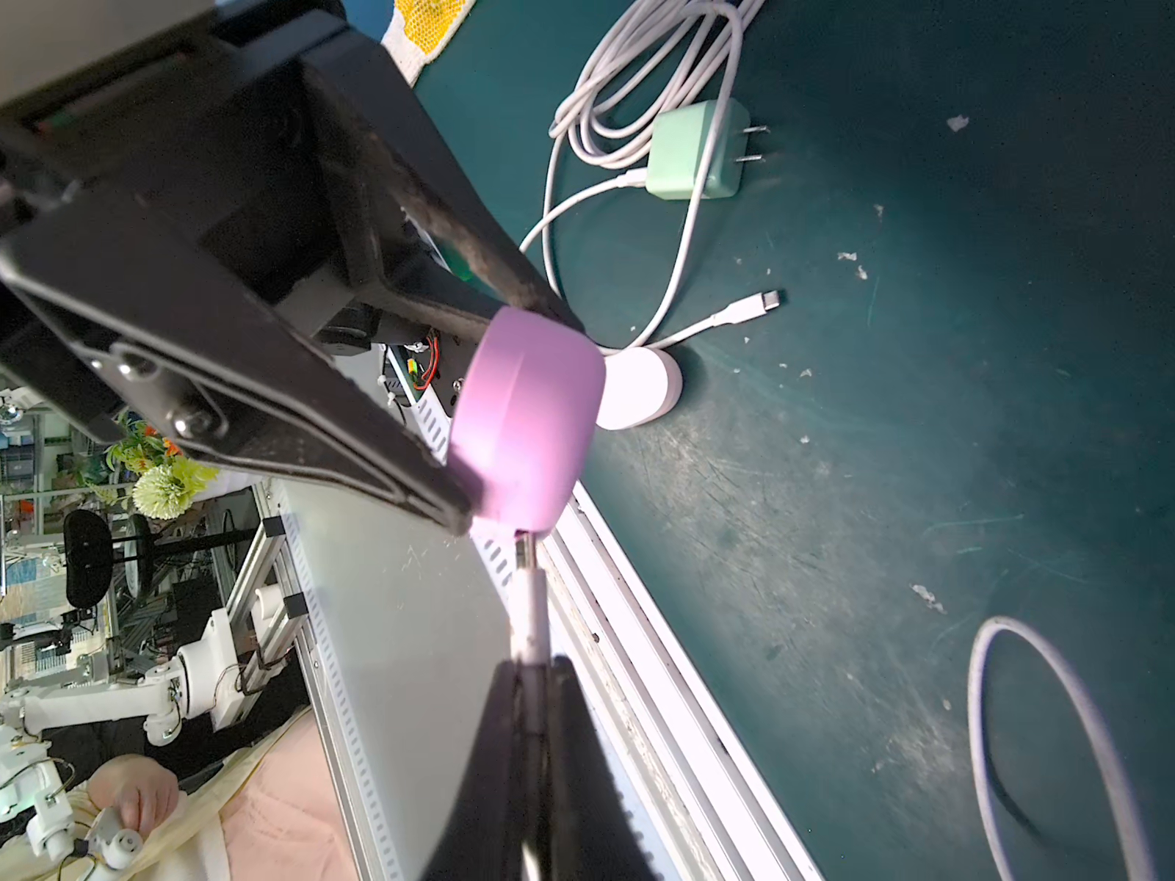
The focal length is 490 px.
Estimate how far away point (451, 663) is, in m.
0.461
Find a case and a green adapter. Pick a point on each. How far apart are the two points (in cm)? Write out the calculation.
Case: pixel (528, 412), depth ≈ 8.7 cm
Green adapter: pixel (695, 153), depth ≈ 26.1 cm
Gap across the image ≈ 15.5 cm
Depth gap = 26.1 − 8.7 = 17.4 cm
Total distance = √(gap across the image² + depth gap²) = √(15.5² + 17.4²) = 23.3 cm
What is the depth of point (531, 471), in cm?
8.9
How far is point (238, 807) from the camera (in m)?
0.765
